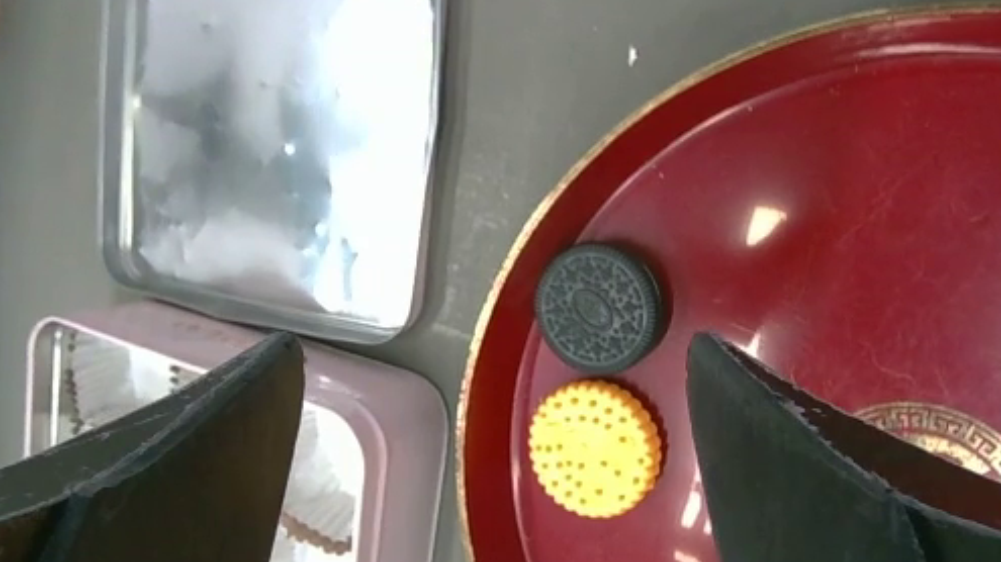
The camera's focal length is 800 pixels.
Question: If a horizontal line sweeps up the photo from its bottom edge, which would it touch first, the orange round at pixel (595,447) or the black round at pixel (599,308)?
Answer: The orange round

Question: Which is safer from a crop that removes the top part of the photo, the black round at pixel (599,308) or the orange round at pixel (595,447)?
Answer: The orange round

